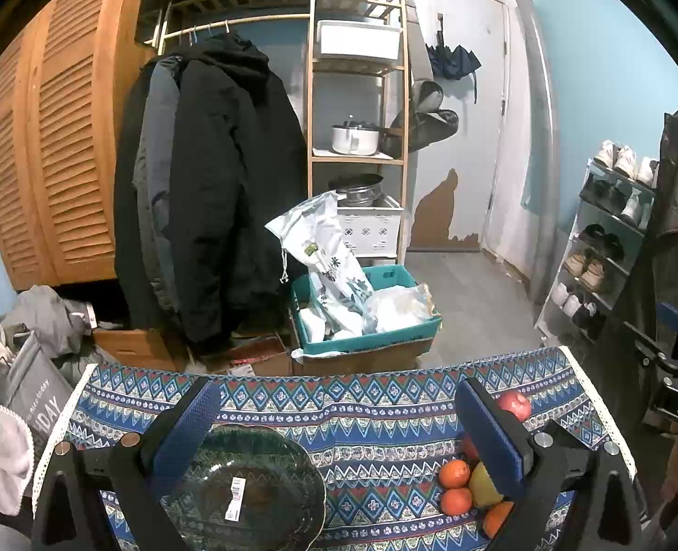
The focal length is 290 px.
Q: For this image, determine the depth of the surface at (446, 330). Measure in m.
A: ~1.179 meters
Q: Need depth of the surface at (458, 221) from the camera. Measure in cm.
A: ~180.1 centimeters
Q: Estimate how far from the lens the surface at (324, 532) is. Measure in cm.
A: ~25.5 centimeters
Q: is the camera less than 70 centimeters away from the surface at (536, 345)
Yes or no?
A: No
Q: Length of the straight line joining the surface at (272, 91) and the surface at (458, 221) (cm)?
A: ~147.9 centimeters
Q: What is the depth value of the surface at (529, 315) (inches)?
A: ~50.9 inches
